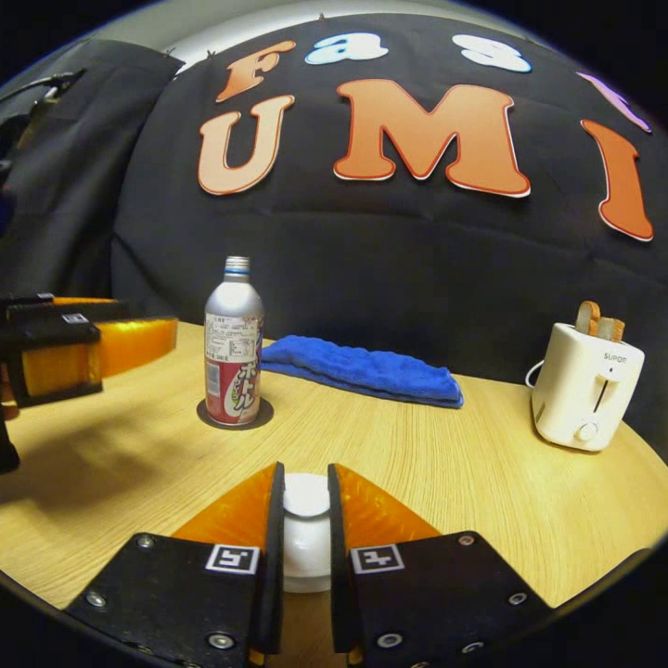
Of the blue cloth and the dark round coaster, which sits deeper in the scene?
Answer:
The blue cloth.
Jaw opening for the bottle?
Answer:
5.8 cm.
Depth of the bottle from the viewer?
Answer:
27.9 cm.
